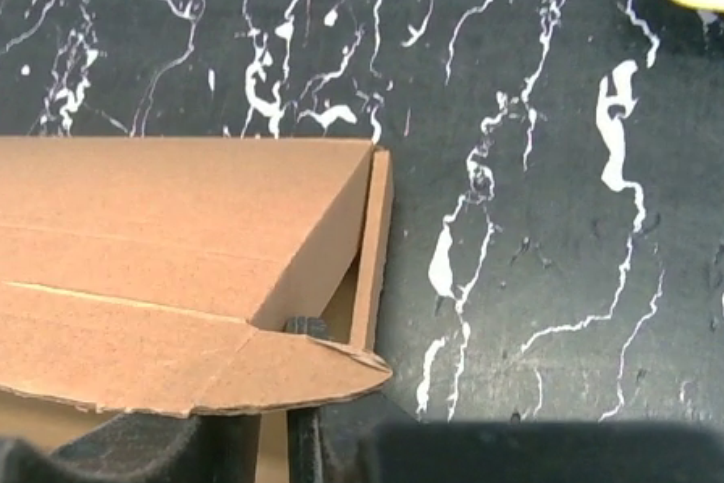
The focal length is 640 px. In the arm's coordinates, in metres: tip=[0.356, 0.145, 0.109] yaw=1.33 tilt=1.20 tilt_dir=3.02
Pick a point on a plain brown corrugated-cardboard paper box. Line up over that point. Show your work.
Plain brown corrugated-cardboard paper box: at (34, 288)
Spot straight below the gripper: (272, 329)
Error right in the image ≈ -0.036 m
Error up in the image ≈ 0.004 m
Image right, in the arm's axes = (cos(yaw), sin(yaw)) = (cos(1.33), sin(1.33)) = (0.238, 0.971)
Image up, in the arm's axes = (-sin(yaw), cos(yaw)) = (-0.971, 0.238)
Move = error right × image right + error up × image up = -0.036 × (0.238, 0.971) + 0.004 × (-0.971, 0.238) = (-0.012, -0.034) m
Goal = tip + move = (0.356, 0.145) + (-0.012, -0.034) = (0.344, 0.111) m
Distance to move = √((-0.012)² + (-0.034)²) = 0.036 m
Lined up before moving (within 0.02 m)? 0.036 ≥ 0.02, so no
